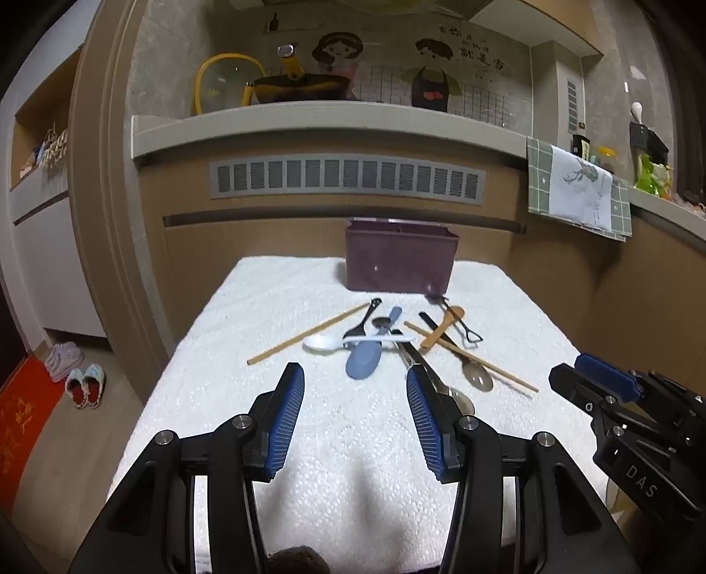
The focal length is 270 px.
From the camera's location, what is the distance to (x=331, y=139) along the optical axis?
0.466 metres

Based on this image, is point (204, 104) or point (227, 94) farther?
point (227, 94)

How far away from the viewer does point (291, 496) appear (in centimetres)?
16.4

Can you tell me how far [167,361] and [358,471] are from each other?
0.663 metres

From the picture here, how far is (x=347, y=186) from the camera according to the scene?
0.514m

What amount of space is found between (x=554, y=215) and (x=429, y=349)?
20.13 inches

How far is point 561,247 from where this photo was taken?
600 mm

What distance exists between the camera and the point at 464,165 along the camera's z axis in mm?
500

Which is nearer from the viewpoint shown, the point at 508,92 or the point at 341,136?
the point at 341,136

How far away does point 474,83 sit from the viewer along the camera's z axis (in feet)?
2.672

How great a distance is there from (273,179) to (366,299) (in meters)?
0.308

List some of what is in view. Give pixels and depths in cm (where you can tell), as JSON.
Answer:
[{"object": "red mat", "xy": [22, 424]}, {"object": "black fork", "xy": [373, 305], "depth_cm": 41.9}, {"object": "white towel", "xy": [209, 390], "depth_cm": 25.1}, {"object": "white plastic spoon", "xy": [326, 342], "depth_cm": 32.8}, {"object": "blue spatula", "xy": [366, 357], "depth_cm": 29.8}, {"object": "green cloth", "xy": [578, 187]}]

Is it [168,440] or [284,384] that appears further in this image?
[284,384]

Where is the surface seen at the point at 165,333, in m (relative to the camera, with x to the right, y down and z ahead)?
(-0.517, 0.095, 0.611)

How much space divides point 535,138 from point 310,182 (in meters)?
1.152

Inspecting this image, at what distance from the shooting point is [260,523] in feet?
0.456

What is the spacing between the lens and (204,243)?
54.5 cm

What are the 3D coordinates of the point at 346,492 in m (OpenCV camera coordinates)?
(-0.006, 0.150, 0.172)
